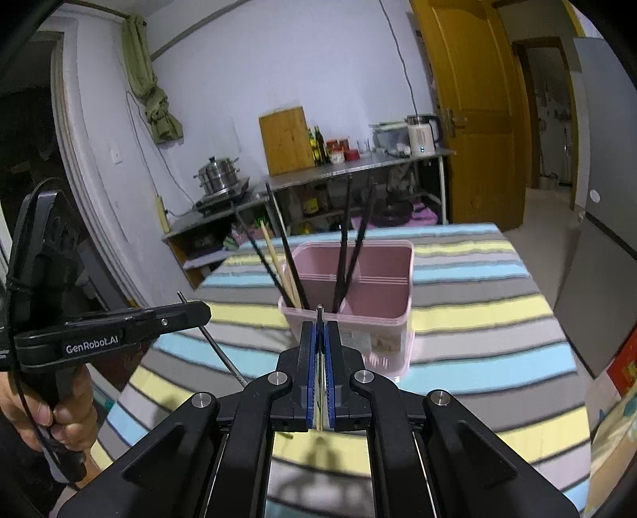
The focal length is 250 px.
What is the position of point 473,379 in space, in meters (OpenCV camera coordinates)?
(0.189, 0.135, 0.228)

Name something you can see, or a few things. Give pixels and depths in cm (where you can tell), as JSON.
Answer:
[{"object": "thin dark chopstick", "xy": [228, 362]}, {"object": "pink utensil holder", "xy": [382, 331], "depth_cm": 22.9}, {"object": "pale chopstick", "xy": [318, 407]}]

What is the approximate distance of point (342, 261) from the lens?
0.241 m

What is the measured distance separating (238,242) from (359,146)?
101.5 centimetres

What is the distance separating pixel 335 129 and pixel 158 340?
1585 mm

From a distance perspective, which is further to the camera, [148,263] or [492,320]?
[148,263]

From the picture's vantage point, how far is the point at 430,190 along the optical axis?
1512 mm

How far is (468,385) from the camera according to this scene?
0.226m

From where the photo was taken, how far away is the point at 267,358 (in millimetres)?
350

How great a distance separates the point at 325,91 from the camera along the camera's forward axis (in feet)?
4.402

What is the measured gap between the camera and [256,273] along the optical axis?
1.831ft

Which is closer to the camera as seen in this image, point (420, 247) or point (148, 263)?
point (420, 247)

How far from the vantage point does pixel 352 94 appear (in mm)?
1353

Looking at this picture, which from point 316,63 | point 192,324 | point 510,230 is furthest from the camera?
point 510,230

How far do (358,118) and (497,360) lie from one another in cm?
166.1

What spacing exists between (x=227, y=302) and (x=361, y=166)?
1052mm

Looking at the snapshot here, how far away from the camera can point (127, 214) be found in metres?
1.014

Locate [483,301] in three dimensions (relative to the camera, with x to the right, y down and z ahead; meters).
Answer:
(0.261, 0.054, 0.317)
